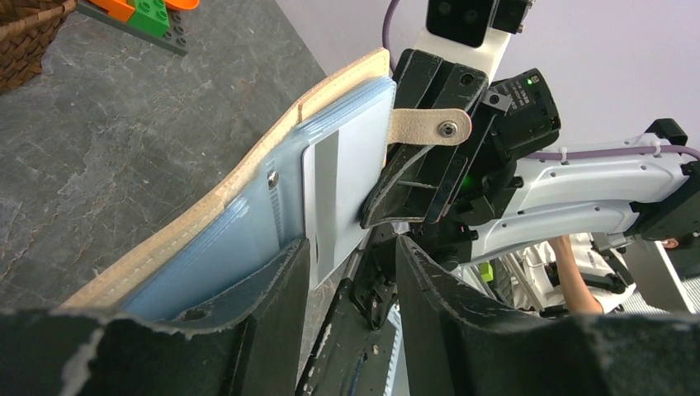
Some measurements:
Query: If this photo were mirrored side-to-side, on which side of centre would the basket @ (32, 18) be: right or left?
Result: right
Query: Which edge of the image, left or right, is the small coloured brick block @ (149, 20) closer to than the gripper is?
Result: left
